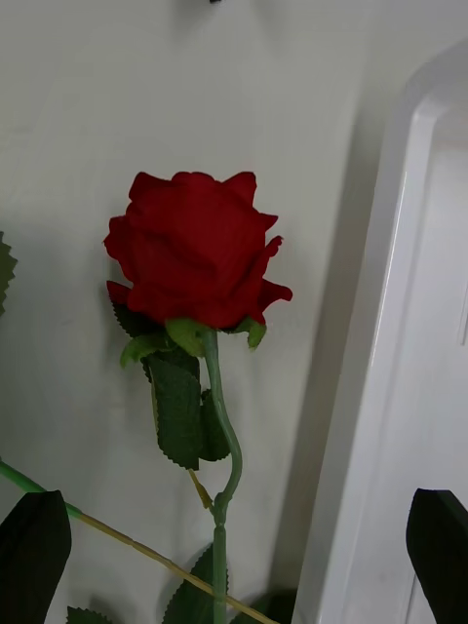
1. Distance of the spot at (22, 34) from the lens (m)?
0.192 metres or so.
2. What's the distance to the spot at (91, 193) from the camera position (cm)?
Approximately 20.0 centimetres.
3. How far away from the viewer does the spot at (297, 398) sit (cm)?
I'd estimate 22.0 centimetres.
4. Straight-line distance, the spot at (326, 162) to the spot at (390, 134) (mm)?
Estimated: 37 millimetres.
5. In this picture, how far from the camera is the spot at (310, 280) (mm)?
The camera is 217 millimetres from the spot at (310, 280).
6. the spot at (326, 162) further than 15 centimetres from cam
yes
